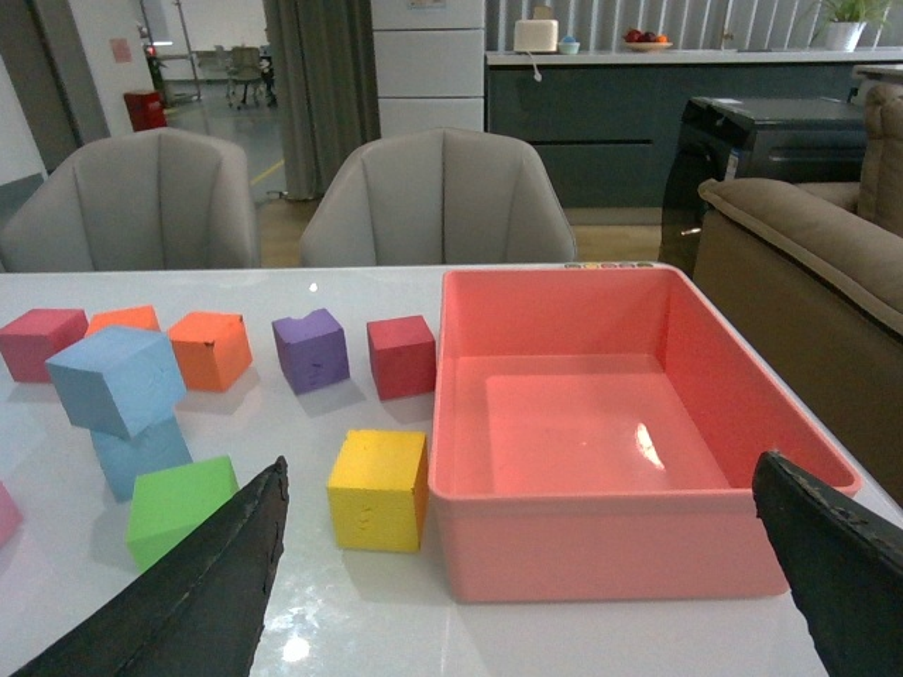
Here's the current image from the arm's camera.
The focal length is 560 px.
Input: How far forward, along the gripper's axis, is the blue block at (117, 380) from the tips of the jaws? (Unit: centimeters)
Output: About 25.7 cm.
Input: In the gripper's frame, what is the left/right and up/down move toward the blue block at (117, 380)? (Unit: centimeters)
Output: 24.9 cm to the left, 15.3 cm down.
